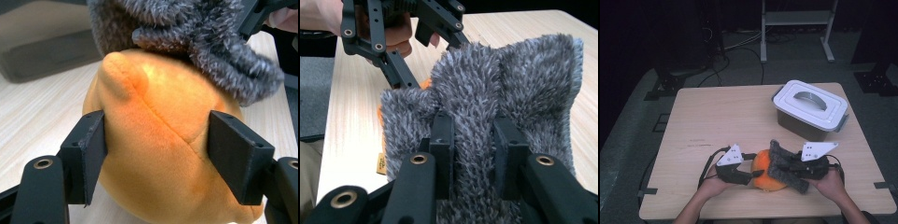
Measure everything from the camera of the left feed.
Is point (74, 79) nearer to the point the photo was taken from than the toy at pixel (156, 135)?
No

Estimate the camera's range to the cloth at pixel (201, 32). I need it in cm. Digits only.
10.5

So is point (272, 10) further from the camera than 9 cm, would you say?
Yes

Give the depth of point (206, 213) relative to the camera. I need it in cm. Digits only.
9.4

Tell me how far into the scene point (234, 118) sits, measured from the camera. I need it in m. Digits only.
0.088

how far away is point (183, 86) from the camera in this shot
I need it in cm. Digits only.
10.8

